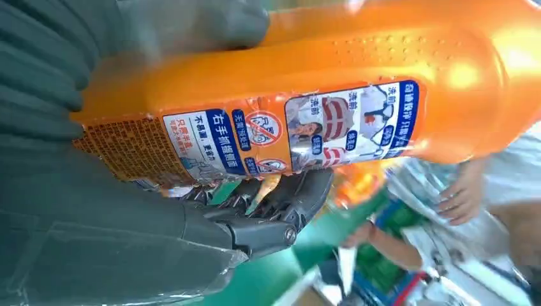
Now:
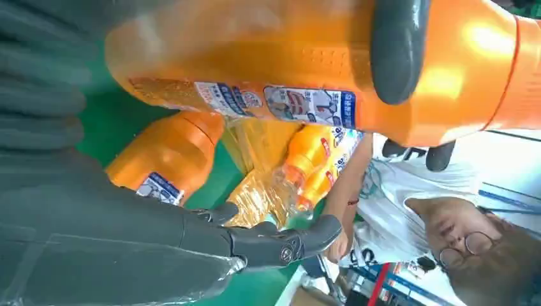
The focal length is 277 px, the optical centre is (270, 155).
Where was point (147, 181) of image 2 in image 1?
hidden
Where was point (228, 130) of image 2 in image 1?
hidden
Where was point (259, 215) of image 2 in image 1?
hidden
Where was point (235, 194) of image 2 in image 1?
hidden
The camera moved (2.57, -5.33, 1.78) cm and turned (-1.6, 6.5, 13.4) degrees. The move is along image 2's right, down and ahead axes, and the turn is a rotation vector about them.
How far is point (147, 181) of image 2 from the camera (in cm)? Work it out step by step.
Match in image 1: hidden, so can't triangulate
Estimated depth: about 21.1 cm
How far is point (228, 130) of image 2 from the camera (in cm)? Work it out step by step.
Match in image 1: hidden, so can't triangulate
Estimated depth: about 38.7 cm
